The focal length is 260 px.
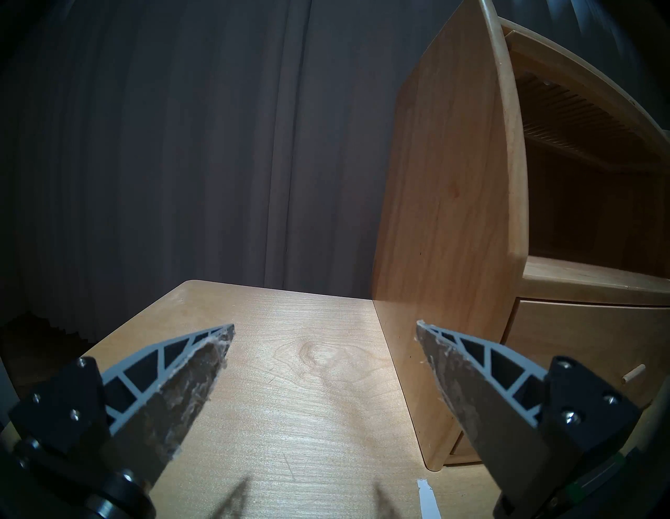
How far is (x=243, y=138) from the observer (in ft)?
2.951

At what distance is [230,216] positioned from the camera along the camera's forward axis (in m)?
0.968

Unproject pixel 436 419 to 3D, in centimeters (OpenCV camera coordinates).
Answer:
(8.3, 12.6, 18.3)

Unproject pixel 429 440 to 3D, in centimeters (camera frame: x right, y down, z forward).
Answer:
(8.1, 14.9, 18.8)

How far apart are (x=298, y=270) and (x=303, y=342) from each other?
2.269ft

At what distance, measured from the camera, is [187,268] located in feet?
3.347

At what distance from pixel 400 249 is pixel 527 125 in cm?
23.8

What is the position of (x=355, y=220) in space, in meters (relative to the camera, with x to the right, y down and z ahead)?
(0.094, -0.146, 0.984)

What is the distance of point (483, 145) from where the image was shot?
0.162 meters

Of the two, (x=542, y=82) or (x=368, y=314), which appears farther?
(x=368, y=314)

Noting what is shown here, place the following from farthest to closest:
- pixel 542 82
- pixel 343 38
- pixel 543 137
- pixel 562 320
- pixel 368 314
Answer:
1. pixel 343 38
2. pixel 368 314
3. pixel 543 137
4. pixel 542 82
5. pixel 562 320

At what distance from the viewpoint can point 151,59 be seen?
32.01 inches

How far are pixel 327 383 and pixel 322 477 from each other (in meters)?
0.108

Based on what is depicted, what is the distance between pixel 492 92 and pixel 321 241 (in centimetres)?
86.7

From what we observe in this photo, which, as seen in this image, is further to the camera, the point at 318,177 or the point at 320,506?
the point at 318,177

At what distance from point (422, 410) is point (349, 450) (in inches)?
2.88

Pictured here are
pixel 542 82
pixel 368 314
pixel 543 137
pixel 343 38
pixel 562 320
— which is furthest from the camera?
pixel 343 38

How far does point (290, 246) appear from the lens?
1005 millimetres

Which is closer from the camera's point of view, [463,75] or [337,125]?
[463,75]

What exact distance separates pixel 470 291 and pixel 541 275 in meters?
0.044

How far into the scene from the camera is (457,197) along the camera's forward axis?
0.646 ft

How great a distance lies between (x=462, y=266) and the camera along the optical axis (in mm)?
180

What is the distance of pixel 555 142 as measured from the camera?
1.019 ft
